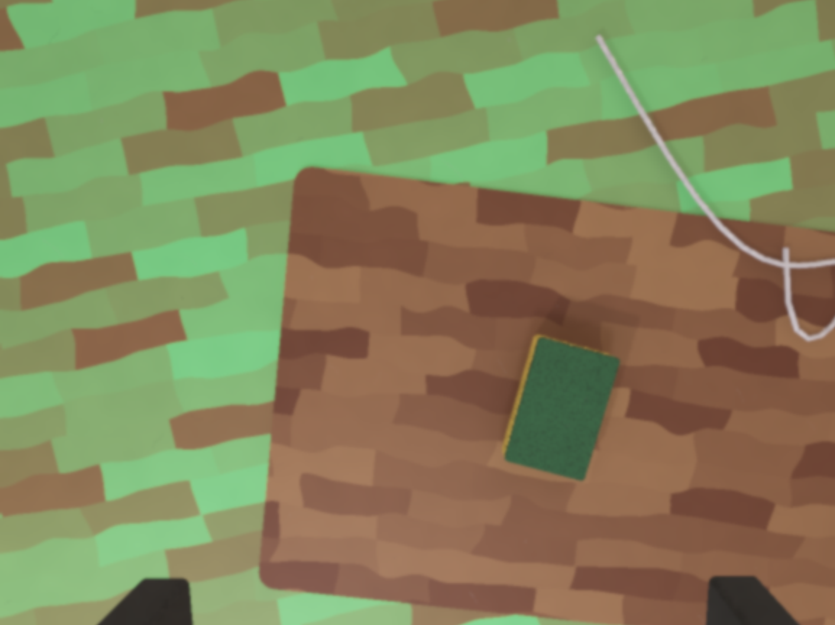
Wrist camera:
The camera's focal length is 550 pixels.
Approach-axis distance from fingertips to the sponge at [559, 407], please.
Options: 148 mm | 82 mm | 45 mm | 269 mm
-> 269 mm
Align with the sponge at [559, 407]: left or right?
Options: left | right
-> right
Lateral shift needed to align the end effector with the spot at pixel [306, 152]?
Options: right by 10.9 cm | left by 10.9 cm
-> left by 10.9 cm
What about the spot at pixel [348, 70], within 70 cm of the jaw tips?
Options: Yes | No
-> Yes
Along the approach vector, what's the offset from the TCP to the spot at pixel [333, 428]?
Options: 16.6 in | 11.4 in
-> 11.4 in
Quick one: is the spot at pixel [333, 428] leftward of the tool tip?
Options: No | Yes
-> Yes
